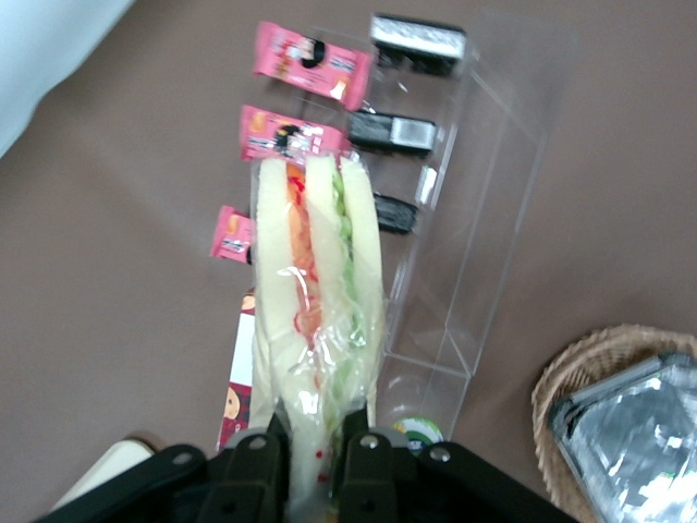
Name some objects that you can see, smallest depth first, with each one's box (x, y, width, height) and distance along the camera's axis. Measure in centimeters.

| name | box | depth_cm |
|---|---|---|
| pink snack packet | [254, 22, 116, 89] | 41.9 |
| pink snack packet | [240, 106, 105, 54] | 43.3 |
| pink snack packet | [209, 206, 44, 58] | 45.0 |
| woven wicker basket | [531, 325, 166, 198] | 48.3 |
| clear plastic container | [265, 11, 311, 427] | 50.0 |
| white plastic object | [53, 439, 101, 71] | 56.8 |

